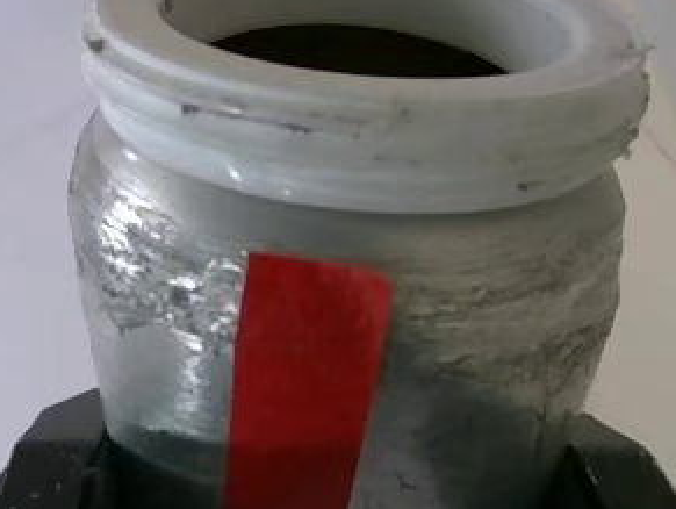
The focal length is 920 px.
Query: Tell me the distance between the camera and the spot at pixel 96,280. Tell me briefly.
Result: Roughly 68 mm from the viewpoint.
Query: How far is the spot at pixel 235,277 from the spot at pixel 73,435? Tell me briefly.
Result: Around 27 mm, point to point.
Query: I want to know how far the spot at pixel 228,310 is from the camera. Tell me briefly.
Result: About 61 mm from the camera.
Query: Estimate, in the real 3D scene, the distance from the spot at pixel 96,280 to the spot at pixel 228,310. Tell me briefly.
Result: Roughly 13 mm in a straight line.
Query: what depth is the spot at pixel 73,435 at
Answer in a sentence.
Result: I'd estimate 77 mm.
